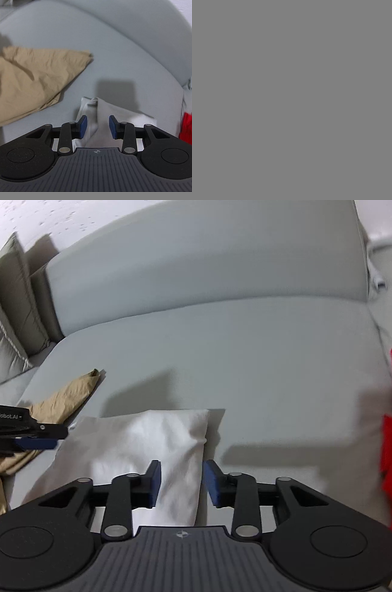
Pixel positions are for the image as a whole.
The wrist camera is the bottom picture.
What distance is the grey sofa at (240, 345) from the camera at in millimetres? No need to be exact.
320 millimeters
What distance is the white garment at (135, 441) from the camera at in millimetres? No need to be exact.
250 millimeters
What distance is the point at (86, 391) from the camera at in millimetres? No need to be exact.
349 millimeters
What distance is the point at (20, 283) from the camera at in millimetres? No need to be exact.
480 millimeters
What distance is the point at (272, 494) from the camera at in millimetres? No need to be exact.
83 millimeters
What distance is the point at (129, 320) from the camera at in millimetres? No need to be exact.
505 millimeters
